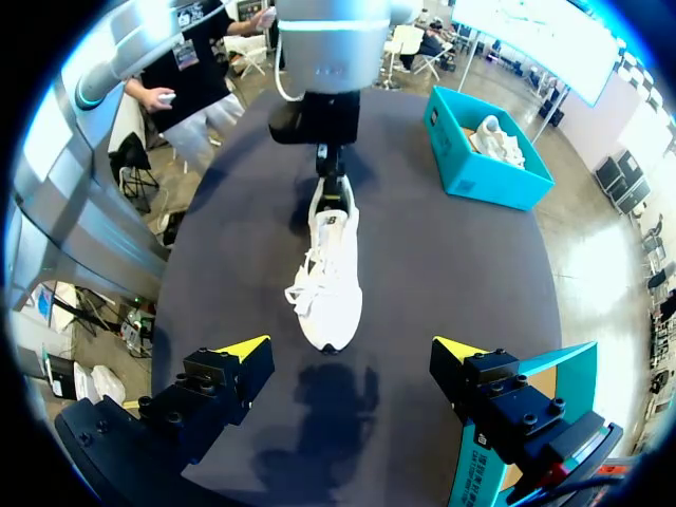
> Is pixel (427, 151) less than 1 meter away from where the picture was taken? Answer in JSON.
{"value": true}
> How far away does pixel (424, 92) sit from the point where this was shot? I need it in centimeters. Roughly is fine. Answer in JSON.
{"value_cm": 234}
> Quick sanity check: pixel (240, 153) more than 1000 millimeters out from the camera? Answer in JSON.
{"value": false}
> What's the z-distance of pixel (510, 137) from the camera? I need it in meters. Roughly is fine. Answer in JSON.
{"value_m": 0.47}
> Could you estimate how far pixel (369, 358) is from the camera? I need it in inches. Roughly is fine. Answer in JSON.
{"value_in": 14}
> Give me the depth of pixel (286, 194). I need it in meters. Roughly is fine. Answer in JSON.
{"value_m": 0.46}
